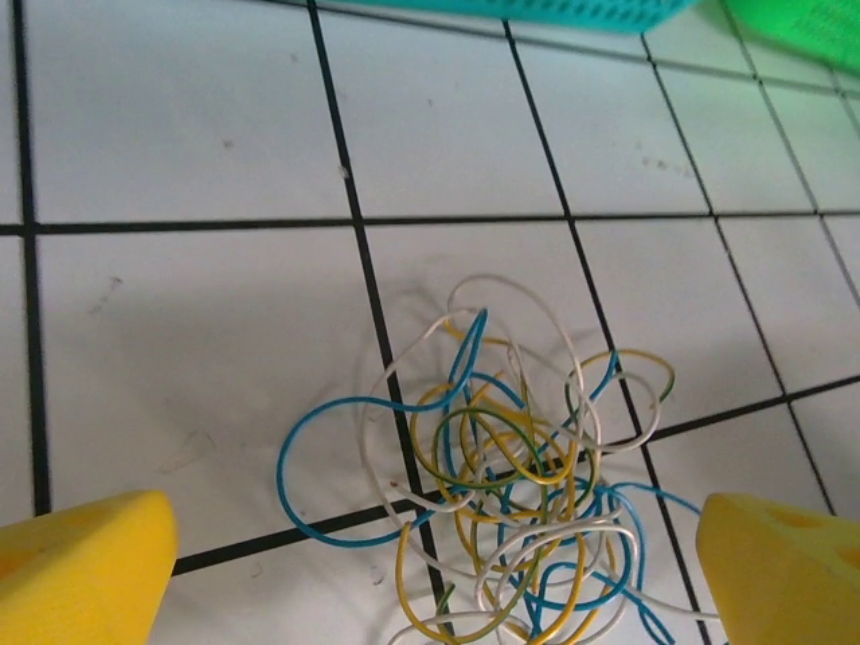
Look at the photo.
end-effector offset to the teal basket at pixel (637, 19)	Right 109 mm, up 94 mm, forward 257 mm
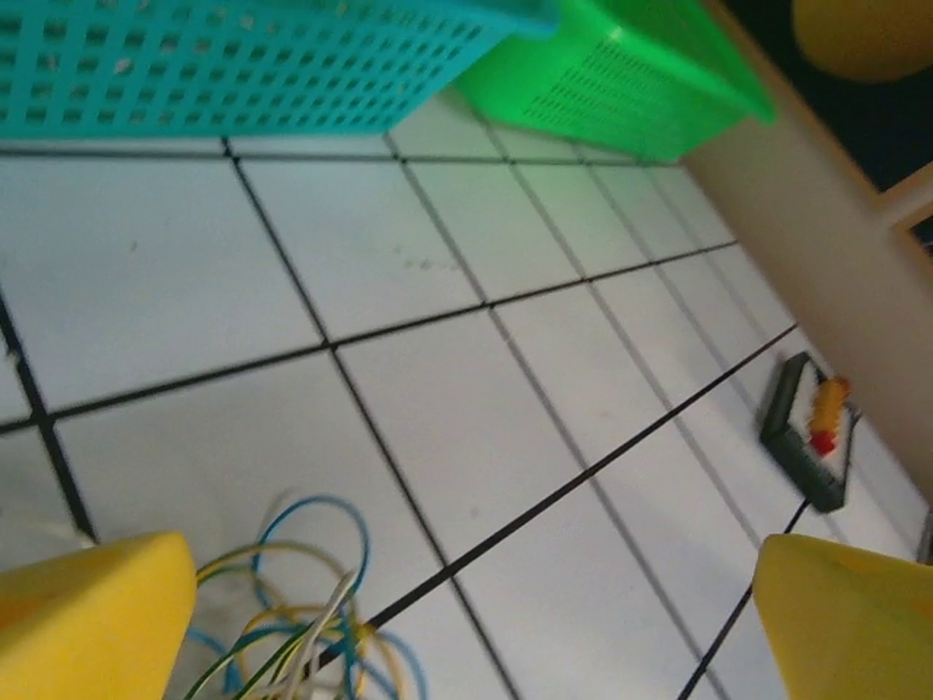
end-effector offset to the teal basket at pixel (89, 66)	Left 118 mm, up 73 mm, forward 129 mm
